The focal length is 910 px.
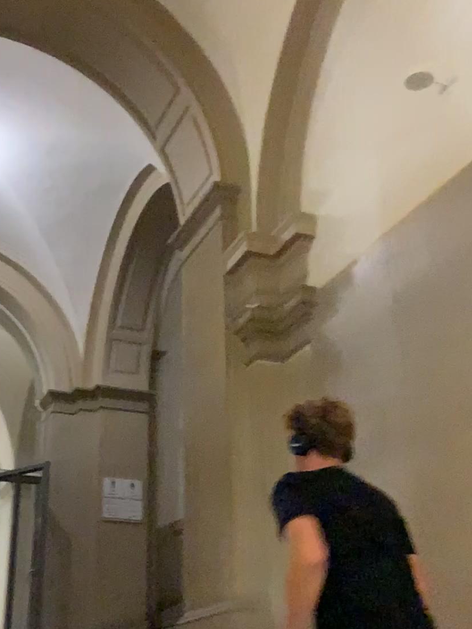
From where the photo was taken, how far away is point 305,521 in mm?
2372

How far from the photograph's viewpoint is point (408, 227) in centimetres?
467

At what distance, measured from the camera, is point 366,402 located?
476 cm

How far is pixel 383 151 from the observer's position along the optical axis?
497 centimetres

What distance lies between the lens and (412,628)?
2.36 m

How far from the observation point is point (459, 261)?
13.8 feet

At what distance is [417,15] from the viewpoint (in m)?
4.87
